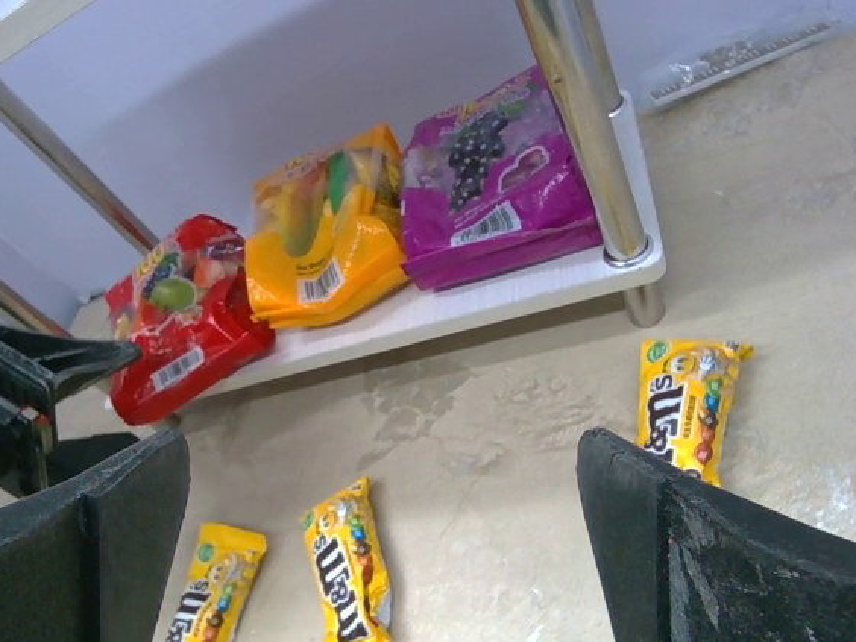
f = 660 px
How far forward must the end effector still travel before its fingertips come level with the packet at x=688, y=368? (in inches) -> Approx. 6in
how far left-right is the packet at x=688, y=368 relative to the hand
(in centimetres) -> Right: 18cm
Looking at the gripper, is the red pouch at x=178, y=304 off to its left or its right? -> Left
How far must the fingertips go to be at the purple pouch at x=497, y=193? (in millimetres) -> Approx. 331mm
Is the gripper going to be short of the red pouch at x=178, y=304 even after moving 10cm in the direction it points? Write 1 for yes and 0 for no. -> 1
